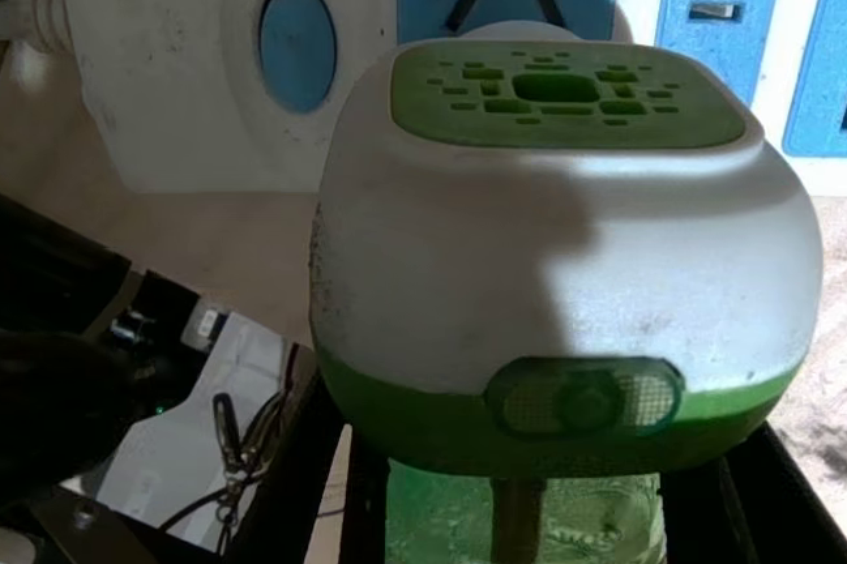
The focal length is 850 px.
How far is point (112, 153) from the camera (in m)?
0.181
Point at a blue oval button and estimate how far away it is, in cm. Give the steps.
Pixel: (294, 33)
Edge pixels: (259, 45), (334, 45)
Apparent size = 334 - 259 = 75 px
Actual size: about 1.5 cm
Distance from the camera = focal length * actual size / apparent size = 850 * 1.5 / 75 = 17.0 cm
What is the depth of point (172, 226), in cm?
19.2
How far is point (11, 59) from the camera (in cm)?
17.2
